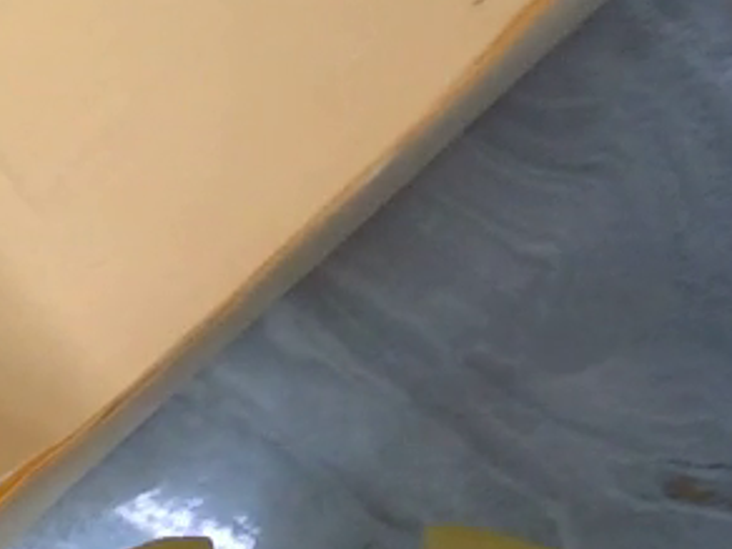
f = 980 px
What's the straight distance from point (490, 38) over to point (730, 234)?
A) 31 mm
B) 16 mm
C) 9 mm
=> A) 31 mm
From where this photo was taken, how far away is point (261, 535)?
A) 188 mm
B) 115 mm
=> B) 115 mm
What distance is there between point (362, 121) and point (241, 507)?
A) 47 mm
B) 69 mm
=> A) 47 mm
